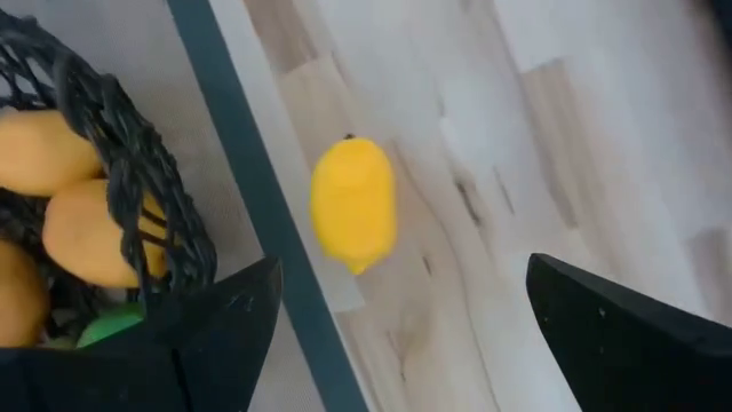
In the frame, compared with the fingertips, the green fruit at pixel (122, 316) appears lower.
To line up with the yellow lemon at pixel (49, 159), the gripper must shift left.
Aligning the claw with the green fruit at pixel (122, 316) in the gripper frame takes 15 centimetres left and 7 centimetres down.
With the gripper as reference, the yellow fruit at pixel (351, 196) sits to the left.
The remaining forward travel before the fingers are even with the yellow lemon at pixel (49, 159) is 10 centimetres.
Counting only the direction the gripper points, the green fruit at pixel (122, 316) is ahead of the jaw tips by 7 centimetres.
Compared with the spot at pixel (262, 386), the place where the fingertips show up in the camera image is higher.
